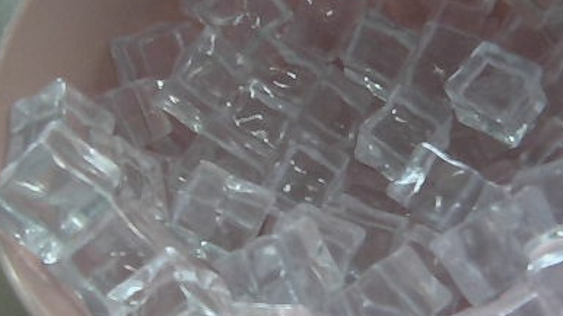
### Estimate the ice seen at (496, 95)'s real width, not how big it looks in the image. A rough figure will do.
roughly 3 centimetres

